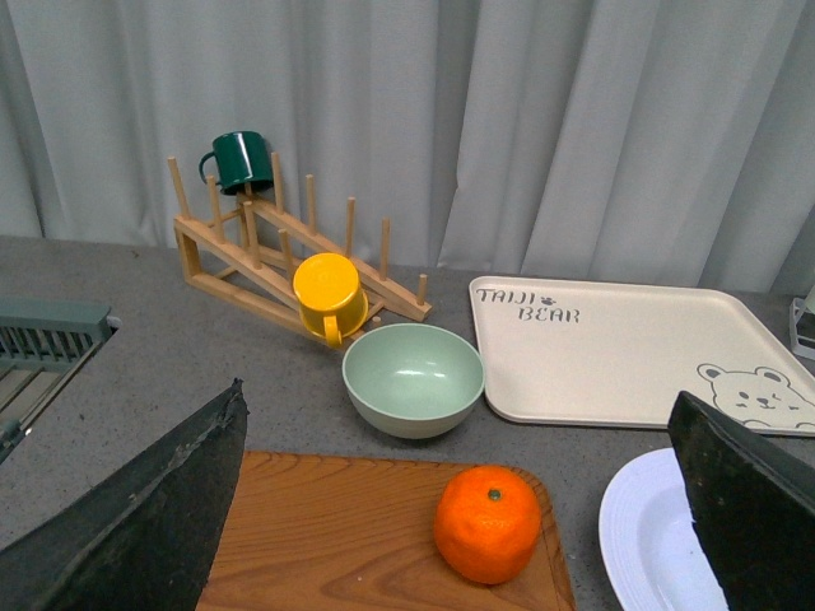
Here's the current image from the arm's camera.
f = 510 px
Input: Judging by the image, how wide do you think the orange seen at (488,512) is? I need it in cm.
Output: 7.1 centimetres
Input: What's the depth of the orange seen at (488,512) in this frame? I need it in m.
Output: 0.332 metres
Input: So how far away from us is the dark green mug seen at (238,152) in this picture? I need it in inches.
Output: 25.8 inches
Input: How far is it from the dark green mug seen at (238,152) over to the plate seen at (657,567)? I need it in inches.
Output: 24.9 inches
